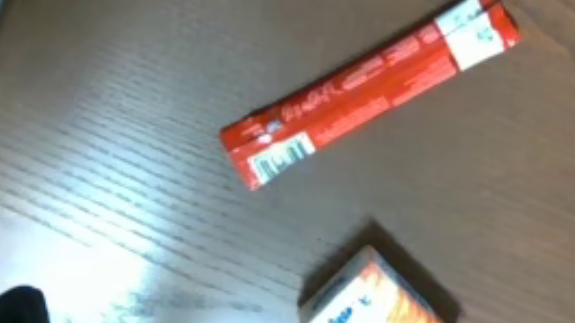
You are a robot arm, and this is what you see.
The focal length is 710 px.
Depth to the surface at [452, 228], please. Answer in cm. Tell me briefly.
Answer: Depth: 38.2 cm.
What's the distance to the surface at [545, 165] from the camera position? Answer in cm. Tell me briefly.
Answer: Looks like 37.4 cm.
How far away from the viewer does the surface at [159, 313] sit? Answer in cm. Tell me briefly.
Answer: About 39.0 cm from the camera.
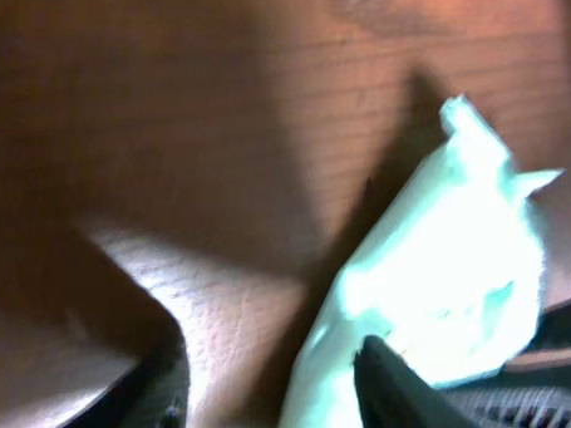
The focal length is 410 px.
Depth to the surface at [472, 389], please. Answer in cm. Tell me briefly.
Answer: Depth: 12.7 cm.
What's the distance to the surface at [148, 416] from the camera position? Answer in cm. Tell me briefly.
Answer: Looks like 7.0 cm.
How far away from the viewer does the surface at [232, 33] sit? Answer in cm. Tell me briefly.
Answer: About 7.5 cm from the camera.
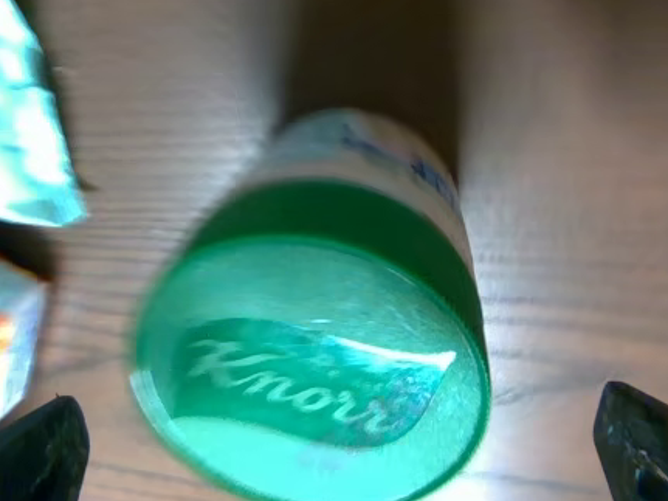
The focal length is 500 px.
Depth to the surface at [103, 379], please. Answer in cm. Tell me briefly.
Answer: Depth: 21.5 cm.
What's the distance to the surface at [595, 127] from the camera position? Answer in cm. Tell me briefly.
Answer: Looks like 14.1 cm.
How far away from the viewer does the surface at [606, 205] sit? Answer in cm. Tell me briefly.
Answer: About 15.1 cm from the camera.
